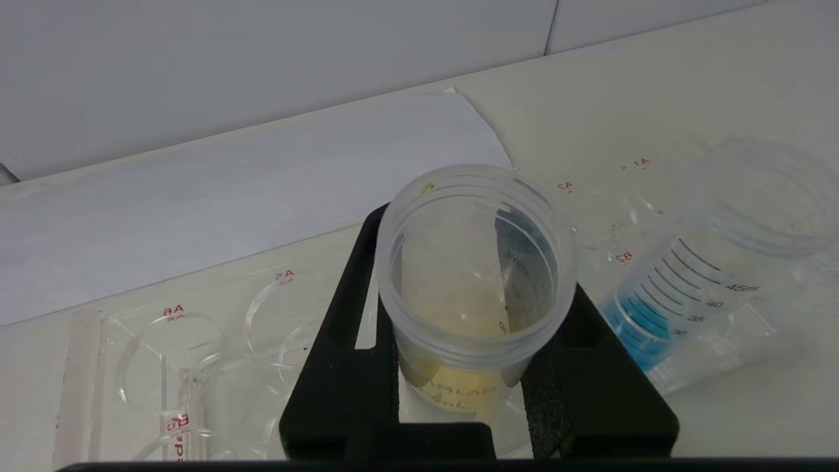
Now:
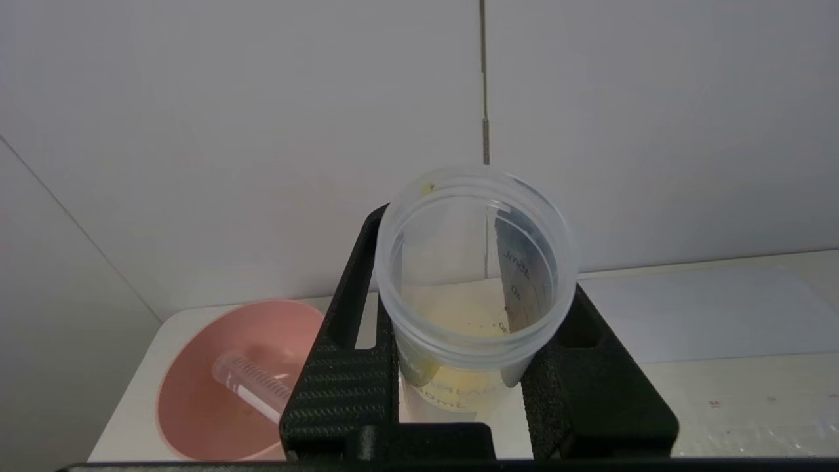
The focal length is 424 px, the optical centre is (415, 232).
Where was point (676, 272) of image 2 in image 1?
[310, 119]
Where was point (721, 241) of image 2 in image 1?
[364, 63]
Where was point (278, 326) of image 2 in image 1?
out of view
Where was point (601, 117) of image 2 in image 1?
out of view
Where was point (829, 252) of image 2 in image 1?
[502, 67]
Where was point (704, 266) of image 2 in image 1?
[352, 105]
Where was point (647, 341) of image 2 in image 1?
[236, 227]
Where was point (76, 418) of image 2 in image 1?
out of view
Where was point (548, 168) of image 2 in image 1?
out of view
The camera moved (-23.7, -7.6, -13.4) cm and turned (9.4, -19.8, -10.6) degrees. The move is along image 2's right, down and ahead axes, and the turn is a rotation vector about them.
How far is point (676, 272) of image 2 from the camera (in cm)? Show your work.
Match in image 1: (310, 119)
Lens distortion: small
Corrected for the turn = (310, 119) rotated by (-9.4, 19.8, 10.6) degrees = (474, 189)
Disparity in x = 474 − 676 = -202 px
Pixels from centre = 474 − 415 = 59 px
Depth = (focal length × move right − pixels from centre × move ahead) / disparity = (424 × (-23.7) − 59 × (-13.4)) / (-202) = (-10048.8 − (-790.6)) / (-202) = -9258.2 / (-202) = 45.8 cm
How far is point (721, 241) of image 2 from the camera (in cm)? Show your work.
Match in image 1: (364, 63)
Lens distortion: small
Corrected for the turn = (364, 63) rotated by (-9.4, 19.8, 10.6) degrees = (536, 143)
Disparity in x = 536 − 721 = -185 px
Pixels from centre = 536 − 415 = 121 px
Depth = (focal length × move right − pixels from centre × move ahead) / disparity = (424 × (-23.7) − 121 × (-13.4)) / (-185) = (-10048.8 − (-1621.4)) / (-185) = -8427.4 / (-185) = 45.6 cm
